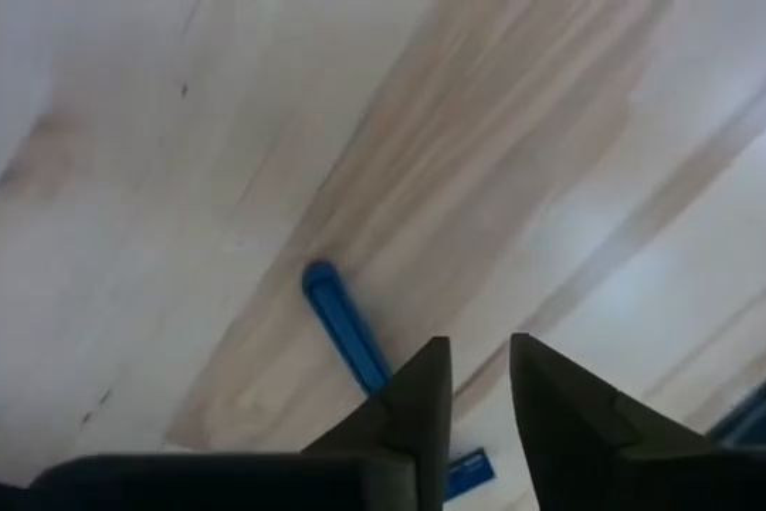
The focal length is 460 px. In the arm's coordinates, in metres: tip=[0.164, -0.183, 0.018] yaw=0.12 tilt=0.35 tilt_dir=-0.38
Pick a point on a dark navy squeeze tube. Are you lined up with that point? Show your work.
Dark navy squeeze tube: at (471, 473)
Spot straight below the gripper: (435, 262)
Error right in the picture ≈ 0.013 m
Error up in the picture ≈ -0.102 m
Picture right, in the arm's axes = (cos(yaw), sin(yaw)) = (cos(0.12), sin(0.12)) = (0.993, 0.120)
Picture up, in the arm's axes = (-sin(yaw), cos(yaw)) = (-0.120, 0.993)
Move = error right × picture right + error up × picture up = 0.013 × (0.993, 0.120) + (-0.102) × (-0.120, 0.993) = (0.025, -0.100) m
New position = tip + move = (0.164, -0.183) + (0.025, -0.100) = (0.189, -0.283) m
Distance to move = √(0.025² + (-0.100)²) = 0.103 m
Lined up (within 0.02 m)? 0.103 ≥ 0.02, so no
